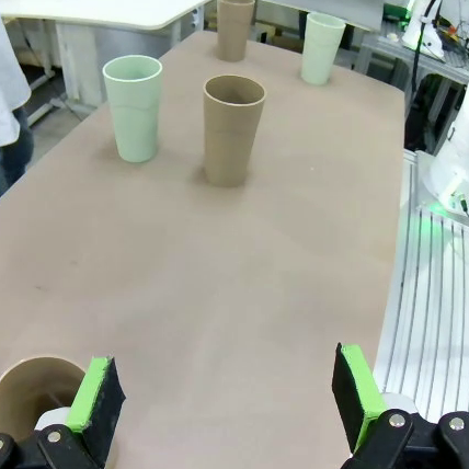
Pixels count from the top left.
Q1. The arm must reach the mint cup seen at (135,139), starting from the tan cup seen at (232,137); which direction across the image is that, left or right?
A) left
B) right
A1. A

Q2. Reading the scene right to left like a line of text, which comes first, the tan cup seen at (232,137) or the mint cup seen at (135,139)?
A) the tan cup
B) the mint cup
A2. A

